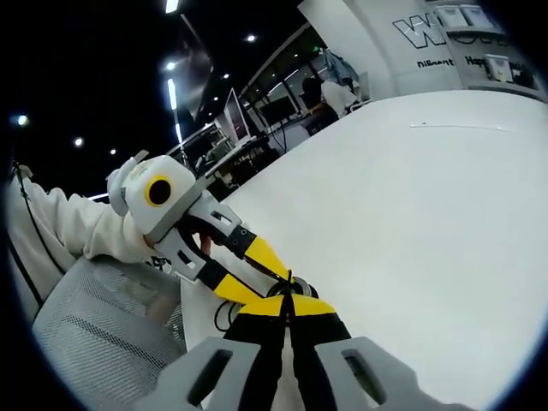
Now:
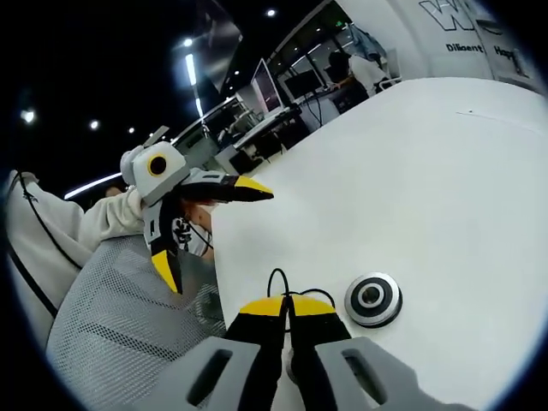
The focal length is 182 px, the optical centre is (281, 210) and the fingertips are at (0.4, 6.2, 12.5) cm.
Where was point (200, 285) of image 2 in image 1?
[174, 306]
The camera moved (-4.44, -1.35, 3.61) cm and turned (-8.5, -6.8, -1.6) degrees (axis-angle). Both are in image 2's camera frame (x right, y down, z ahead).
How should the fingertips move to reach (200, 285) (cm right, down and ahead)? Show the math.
Match in image 1: (174, 306)
Lens distortion: too large to triangulate
Depth by eye ~ 24.8 cm
Right of the camera ~ -12.6 cm
Down from the camera ~ 11.7 cm
From the fingertips = (right, down, depth) - fingertips = (-12.6, 11.7, 24.8) - (0.4, 6.2, 12.5) = (-13.0, 5.5, 12.3) cm
If I closed now, would that point be between the fingertips? no
